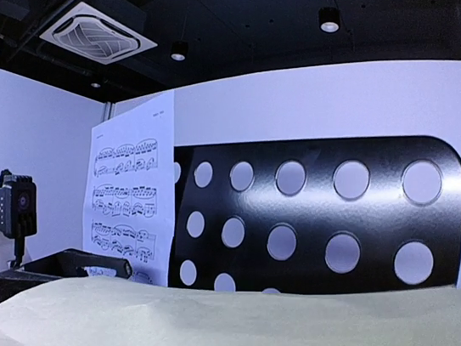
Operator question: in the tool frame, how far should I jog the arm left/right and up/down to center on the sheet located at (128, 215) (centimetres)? 11.2 centimetres left, 9.0 centimetres down
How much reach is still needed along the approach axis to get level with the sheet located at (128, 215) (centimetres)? 19.5 centimetres
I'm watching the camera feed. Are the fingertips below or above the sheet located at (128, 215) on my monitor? below
